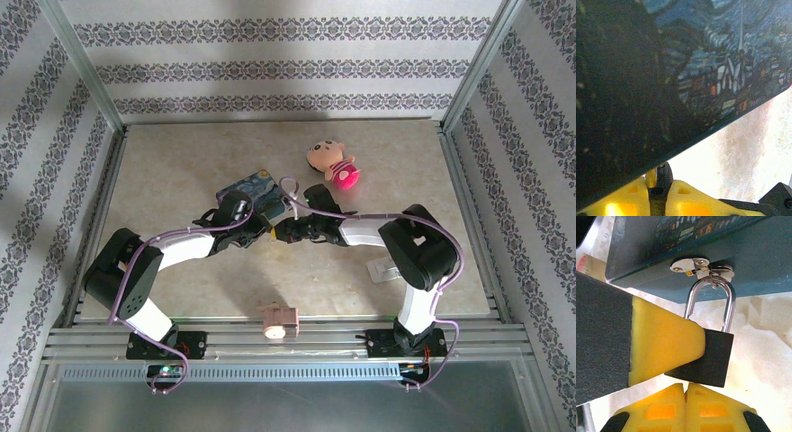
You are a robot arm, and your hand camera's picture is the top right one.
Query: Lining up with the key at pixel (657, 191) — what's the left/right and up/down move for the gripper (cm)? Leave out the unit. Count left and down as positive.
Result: [0.0, -0.7]
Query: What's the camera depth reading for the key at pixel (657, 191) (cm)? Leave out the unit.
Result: 8.6
